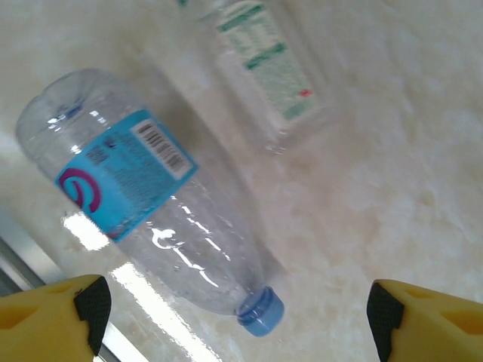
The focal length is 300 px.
(1) State the position of the green-and-white label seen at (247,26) relative to the fingertips of the gripper as x, y, z values in cm, with the camera axes being x right, y down, z forward.
Solution: [0.5, -12.4, 7.5]
(2) Estimate the camera-relative 3D coordinates of the bottle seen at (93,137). Units: cm. Axes: x right, y down, z forward.
Solution: [-7.2, -2.3, 14.9]
